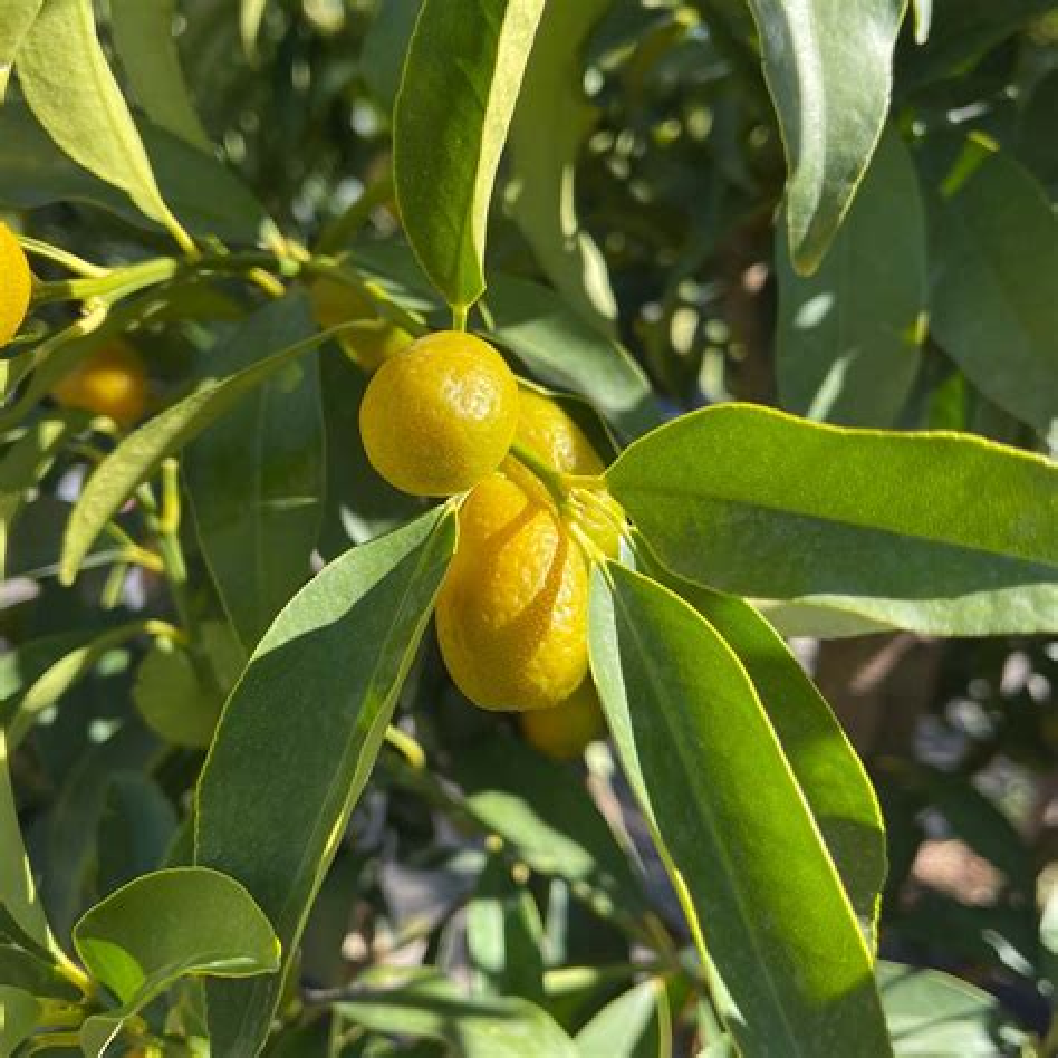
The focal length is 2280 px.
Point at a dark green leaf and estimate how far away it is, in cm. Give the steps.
Position in the image: (260, 474)
Edge pixels: (251, 648), (282, 300)
Span in pixels = √((282 − 251)² + (648 − 300)²) = 349 px
Real span ≈ 6.2 cm
Depth = focal length × real span ÷ span in pixels = 2280 × 6.2 ÷ 349 = 40.5 cm
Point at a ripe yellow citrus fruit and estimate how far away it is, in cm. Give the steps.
Position in the image: (514, 601)
Edge pixels: (501, 474), (518, 710)
Span in pixels = √((518 − 501)² + (710 − 474)²) = 237 px
Real span ≈ 3.6 cm
Depth = focal length × real span ÷ span in pixels = 2280 × 3.6 ÷ 237 = 34.6 cm
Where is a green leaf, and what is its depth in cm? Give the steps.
Position in the image: (804, 744)
Edge pixels: (652, 570), (871, 945)
Span in pixels = √((871 − 652)² + (945 − 570)²) = 434 px
Real span ≈ 6.7 cm
Depth = focal length × real span ÷ span in pixels = 2280 × 6.7 ÷ 434 = 35.2 cm
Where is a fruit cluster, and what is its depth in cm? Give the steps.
Position in the image: (503, 527)
Edge pixels: (440, 335), (574, 755)
Span in pixels = √((574 − 440)² + (755 − 335)²) = 441 px
Real span ≈ 6.7 cm
Depth = focal length × real span ÷ span in pixels = 2280 × 6.7 ÷ 441 = 34.6 cm
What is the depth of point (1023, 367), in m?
0.434
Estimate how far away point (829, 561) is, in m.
0.334
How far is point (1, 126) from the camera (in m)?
0.412
